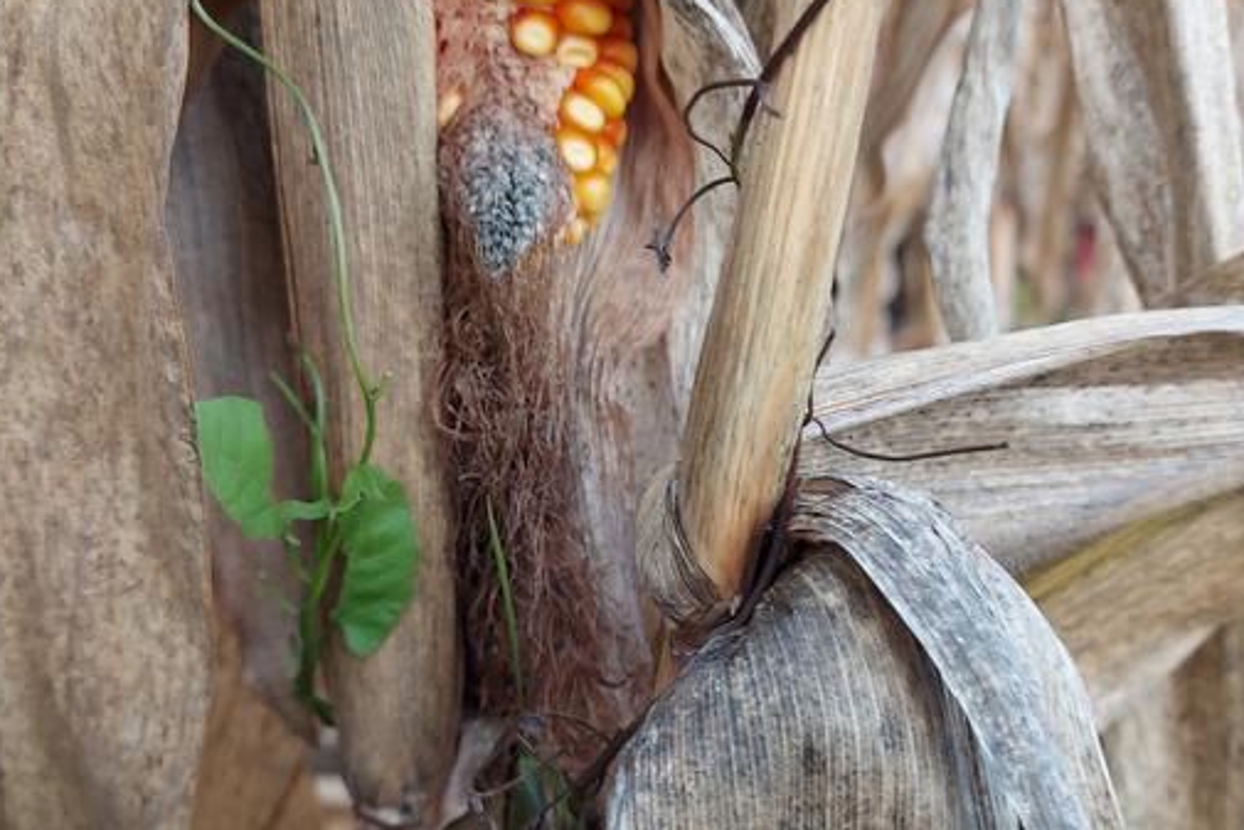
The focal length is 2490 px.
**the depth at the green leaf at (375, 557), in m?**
0.423

